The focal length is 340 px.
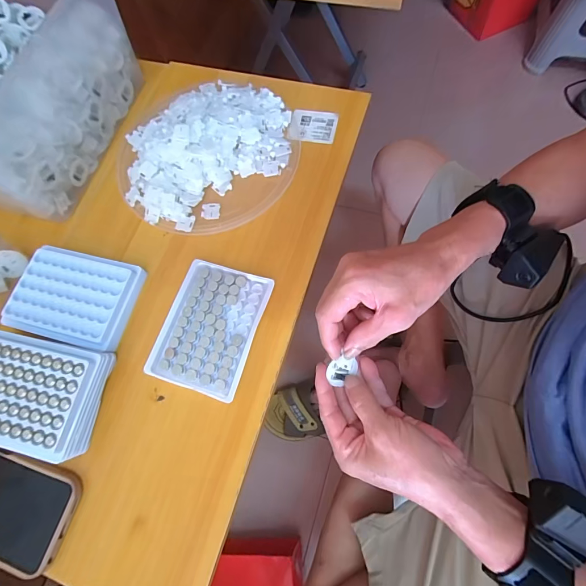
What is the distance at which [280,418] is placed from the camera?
29.65 inches

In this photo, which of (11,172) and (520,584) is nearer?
(520,584)

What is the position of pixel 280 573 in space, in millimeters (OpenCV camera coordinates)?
(-23, 505, 606)

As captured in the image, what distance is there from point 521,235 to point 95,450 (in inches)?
17.44

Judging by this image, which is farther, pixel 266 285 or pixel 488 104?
pixel 488 104

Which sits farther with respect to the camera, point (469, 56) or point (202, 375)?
point (469, 56)

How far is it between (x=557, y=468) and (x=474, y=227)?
227 millimetres

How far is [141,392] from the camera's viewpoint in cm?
33.2

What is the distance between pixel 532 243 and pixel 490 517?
0.737 ft

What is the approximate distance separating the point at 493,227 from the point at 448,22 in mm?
1116

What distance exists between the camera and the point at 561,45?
0.877m

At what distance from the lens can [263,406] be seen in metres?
0.331

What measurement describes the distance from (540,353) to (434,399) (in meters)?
0.300

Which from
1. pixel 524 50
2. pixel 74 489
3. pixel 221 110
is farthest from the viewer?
pixel 524 50

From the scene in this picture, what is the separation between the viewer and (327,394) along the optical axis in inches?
12.45

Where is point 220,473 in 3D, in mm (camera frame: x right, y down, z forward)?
(-68, 169, 317)

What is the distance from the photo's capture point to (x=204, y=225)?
1.260ft

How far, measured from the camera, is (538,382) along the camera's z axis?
329 mm

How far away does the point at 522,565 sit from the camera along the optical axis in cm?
23.7

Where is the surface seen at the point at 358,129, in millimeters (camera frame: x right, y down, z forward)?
(81, -204, 419)

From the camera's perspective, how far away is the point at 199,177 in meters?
0.395

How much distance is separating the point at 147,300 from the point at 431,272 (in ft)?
0.942

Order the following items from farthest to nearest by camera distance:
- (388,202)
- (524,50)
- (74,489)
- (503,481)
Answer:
(524,50) → (388,202) → (503,481) → (74,489)
